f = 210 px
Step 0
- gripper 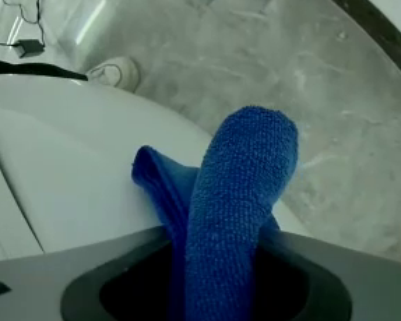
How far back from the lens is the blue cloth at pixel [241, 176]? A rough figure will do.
0.08 metres.

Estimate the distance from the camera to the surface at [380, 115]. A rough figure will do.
0.34 metres.

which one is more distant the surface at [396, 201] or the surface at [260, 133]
The surface at [396, 201].

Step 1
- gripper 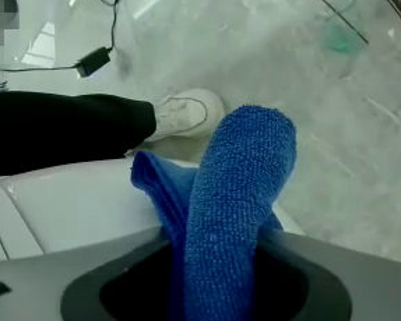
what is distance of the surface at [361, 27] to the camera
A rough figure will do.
0.30 metres.

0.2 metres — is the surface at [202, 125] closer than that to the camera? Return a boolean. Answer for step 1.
False

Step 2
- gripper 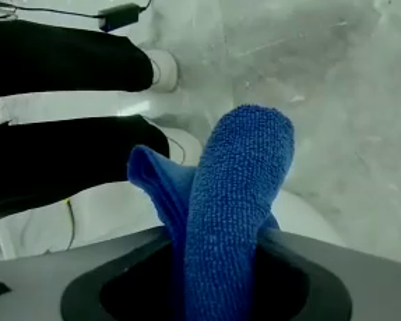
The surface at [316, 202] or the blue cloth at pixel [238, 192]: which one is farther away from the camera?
The surface at [316, 202].

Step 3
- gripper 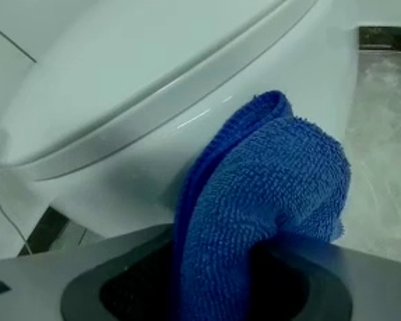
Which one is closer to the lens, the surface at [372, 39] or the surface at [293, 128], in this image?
The surface at [293, 128].

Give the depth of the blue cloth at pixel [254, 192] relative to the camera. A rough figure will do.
0.08 metres.

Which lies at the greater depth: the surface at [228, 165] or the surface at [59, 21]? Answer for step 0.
The surface at [59, 21].

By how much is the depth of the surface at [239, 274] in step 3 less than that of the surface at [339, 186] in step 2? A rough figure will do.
0.30 metres.

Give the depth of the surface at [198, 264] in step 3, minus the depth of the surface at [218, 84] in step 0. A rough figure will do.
-0.36 metres.

